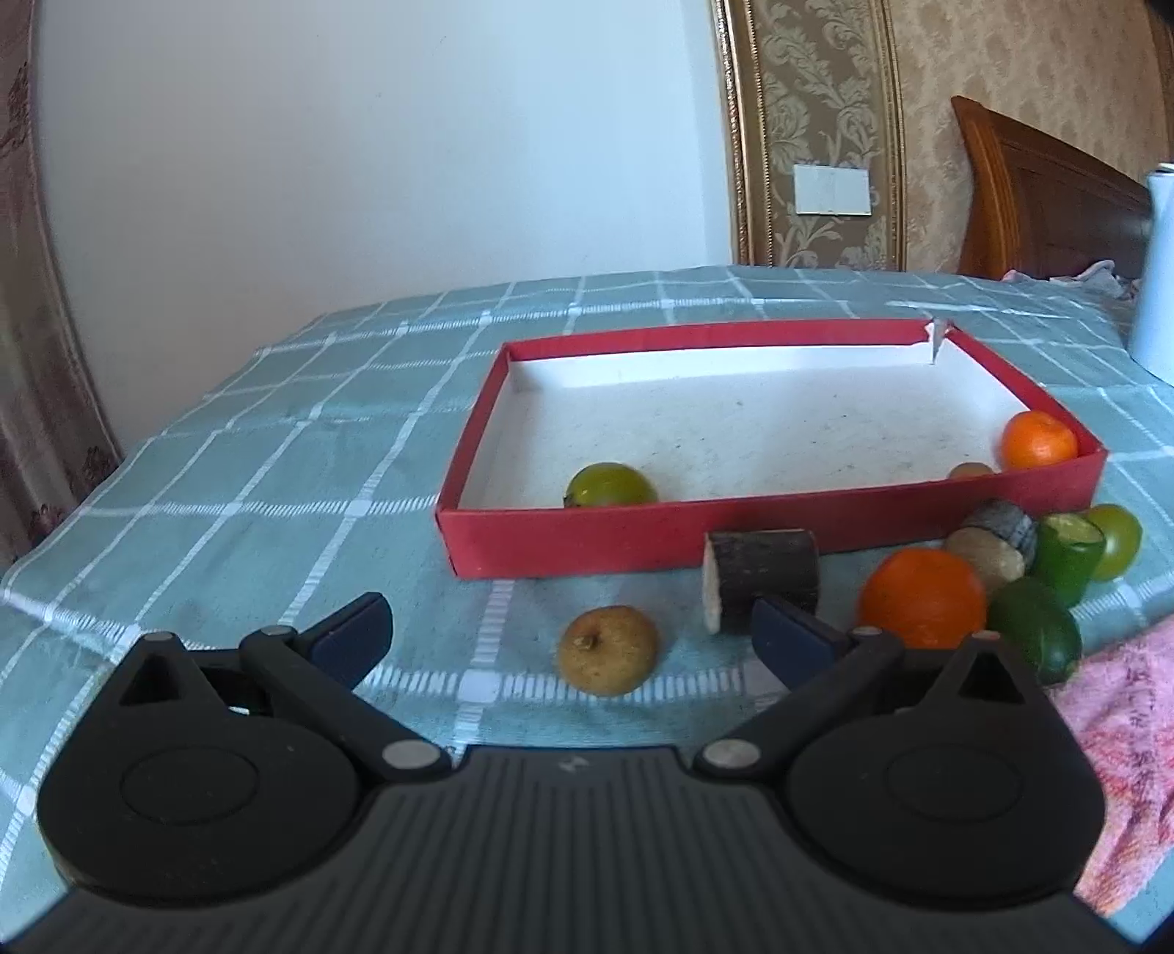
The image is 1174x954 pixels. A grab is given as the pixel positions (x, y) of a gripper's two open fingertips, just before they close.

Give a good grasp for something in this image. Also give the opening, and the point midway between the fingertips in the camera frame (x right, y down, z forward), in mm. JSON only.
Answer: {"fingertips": [[527, 674], [690, 652]], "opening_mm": 51, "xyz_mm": [12, 62, 161]}

